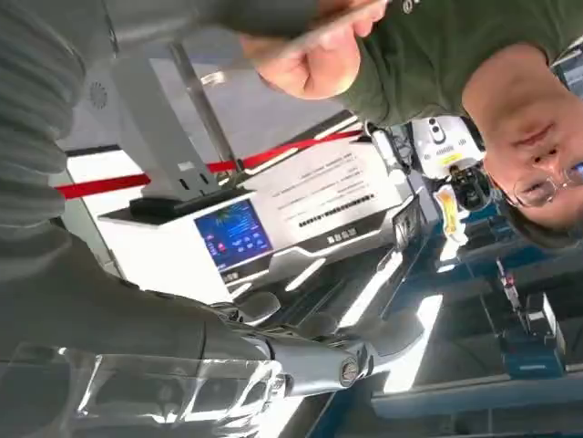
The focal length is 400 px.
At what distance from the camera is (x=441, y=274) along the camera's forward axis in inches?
170.57

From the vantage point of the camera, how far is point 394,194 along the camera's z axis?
7.249 meters

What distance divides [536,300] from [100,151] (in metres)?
3.447

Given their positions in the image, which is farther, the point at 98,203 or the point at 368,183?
the point at 368,183

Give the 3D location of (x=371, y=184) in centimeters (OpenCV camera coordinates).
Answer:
(152.4, -64.8, 740.2)

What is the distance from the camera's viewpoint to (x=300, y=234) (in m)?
8.451

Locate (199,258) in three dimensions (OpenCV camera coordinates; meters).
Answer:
(-0.883, 0.389, 3.951)

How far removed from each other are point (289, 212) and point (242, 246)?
4.412 feet

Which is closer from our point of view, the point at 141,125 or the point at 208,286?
the point at 141,125

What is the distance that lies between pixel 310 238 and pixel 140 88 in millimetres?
7022

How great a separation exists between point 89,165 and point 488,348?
357.1 cm

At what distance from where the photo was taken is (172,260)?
368.9 cm

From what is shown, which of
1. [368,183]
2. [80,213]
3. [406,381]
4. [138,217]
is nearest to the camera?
[138,217]

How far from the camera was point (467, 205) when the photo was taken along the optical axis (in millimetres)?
2022

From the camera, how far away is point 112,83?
138.9 centimetres

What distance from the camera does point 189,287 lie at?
3730 millimetres

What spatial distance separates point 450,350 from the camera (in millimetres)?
3161

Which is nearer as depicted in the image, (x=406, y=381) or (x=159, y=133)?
(x=159, y=133)

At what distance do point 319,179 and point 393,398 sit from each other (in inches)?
226.30

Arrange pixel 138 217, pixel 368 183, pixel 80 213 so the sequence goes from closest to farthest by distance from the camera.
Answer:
pixel 138 217
pixel 80 213
pixel 368 183

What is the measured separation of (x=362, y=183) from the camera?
7481 mm

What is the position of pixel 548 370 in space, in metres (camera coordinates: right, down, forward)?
(1.233, 0.724, 1.765)

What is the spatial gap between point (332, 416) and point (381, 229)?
17.318 feet
